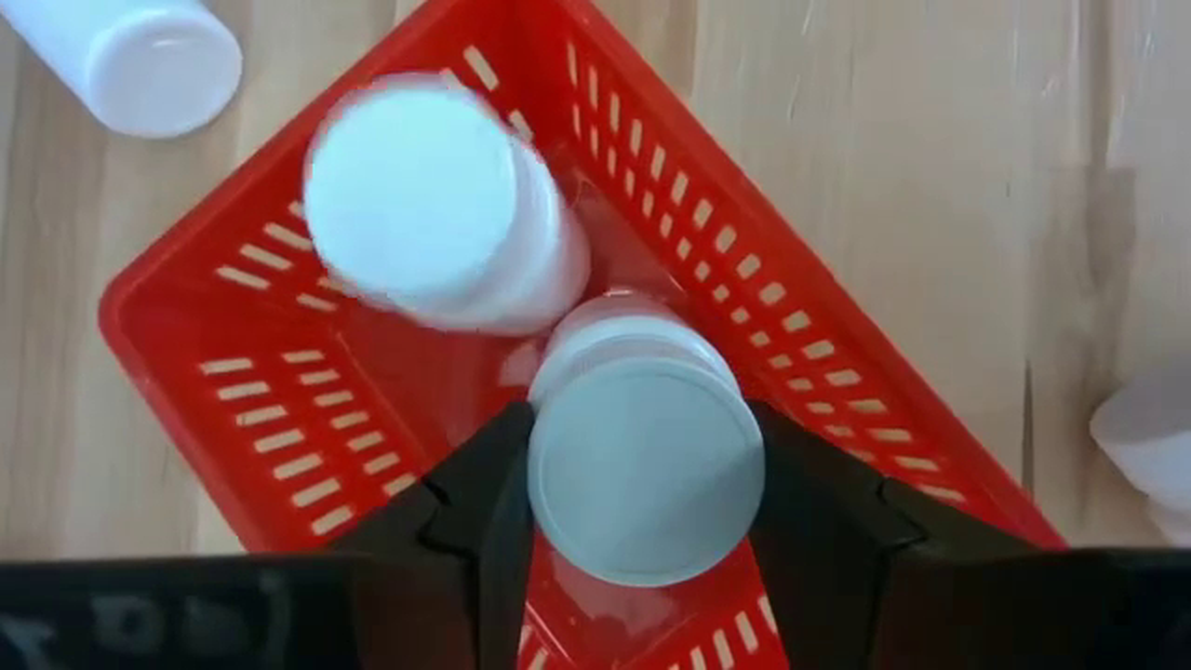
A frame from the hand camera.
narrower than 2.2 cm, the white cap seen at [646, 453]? No.
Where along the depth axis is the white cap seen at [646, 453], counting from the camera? Close to 8.7 cm.
